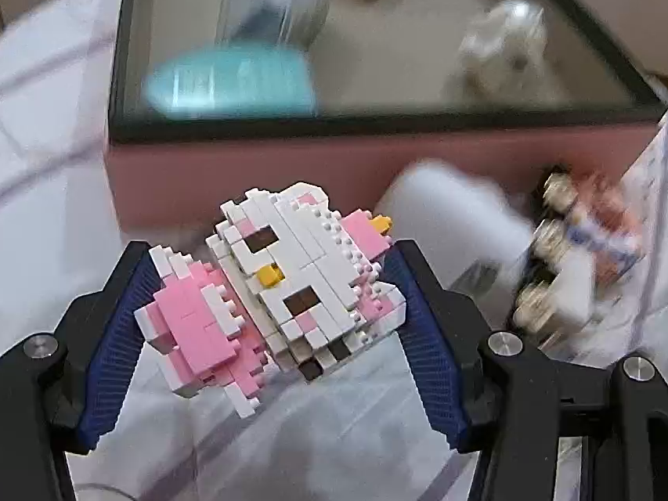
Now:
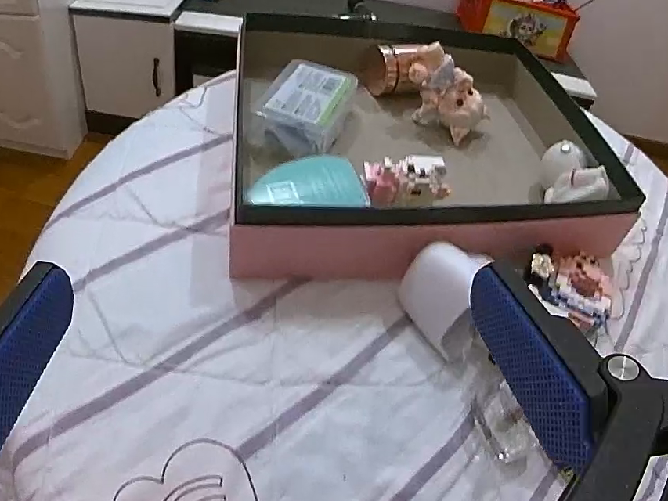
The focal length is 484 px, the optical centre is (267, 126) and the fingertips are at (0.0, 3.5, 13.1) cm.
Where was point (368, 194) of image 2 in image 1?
[309, 96]
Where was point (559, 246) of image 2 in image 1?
[574, 165]
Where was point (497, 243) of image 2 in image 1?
[499, 162]
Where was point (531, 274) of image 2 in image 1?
[545, 204]
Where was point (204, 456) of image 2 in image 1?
out of view
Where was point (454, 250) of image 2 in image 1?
[447, 172]
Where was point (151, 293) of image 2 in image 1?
[10, 257]
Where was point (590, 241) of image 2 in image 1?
[604, 160]
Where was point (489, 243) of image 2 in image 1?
[489, 162]
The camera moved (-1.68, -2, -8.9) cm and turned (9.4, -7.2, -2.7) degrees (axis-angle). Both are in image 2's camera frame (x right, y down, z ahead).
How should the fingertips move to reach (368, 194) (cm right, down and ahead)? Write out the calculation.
Same point in image 1: (309, 96)
Lens distortion: too large to triangulate
Estimated depth ≈ 29.4 cm
Right of the camera ≈ 6.3 cm
Down from the camera ≈ 4.2 cm
From the fingertips = (right, down, depth) − fingertips = (6.3, 4.2, 29.4) − (0.0, 3.5, 13.1) = (6.3, 0.7, 16.3) cm
Between the fingers? no
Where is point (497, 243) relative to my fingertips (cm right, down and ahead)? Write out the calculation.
Same point in image 1: (499, 162)
Lens distortion: too large to triangulate
Estimated depth ≈ 26.2 cm
Right of the camera ≈ 13.9 cm
Down from the camera ≈ 7.0 cm
From the fingertips = (right, down, depth) − fingertips = (13.9, 7.0, 26.2) − (0.0, 3.5, 13.1) = (13.9, 3.5, 13.1) cm
Between the fingers? no
